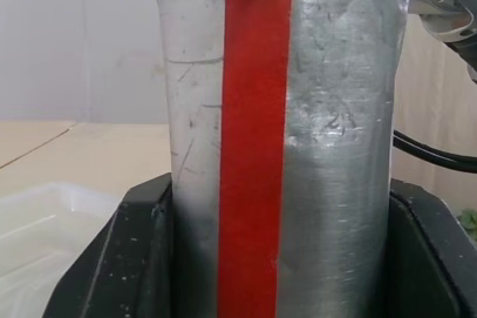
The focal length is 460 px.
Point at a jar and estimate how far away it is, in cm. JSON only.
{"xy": [277, 173], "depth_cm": 6.9}
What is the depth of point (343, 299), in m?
0.075
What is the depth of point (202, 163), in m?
0.074
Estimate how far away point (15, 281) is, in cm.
24.0
